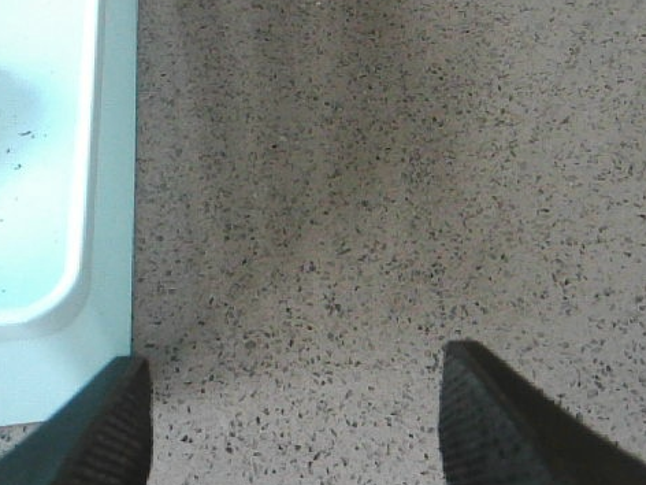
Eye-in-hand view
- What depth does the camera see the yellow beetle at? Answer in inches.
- I can't spot any yellow beetle.
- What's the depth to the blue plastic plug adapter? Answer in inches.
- This image doesn't seem to have a blue plastic plug adapter in it.
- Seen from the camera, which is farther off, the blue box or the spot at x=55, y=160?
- the spot at x=55, y=160
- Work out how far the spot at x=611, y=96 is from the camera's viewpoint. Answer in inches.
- 13.7 inches
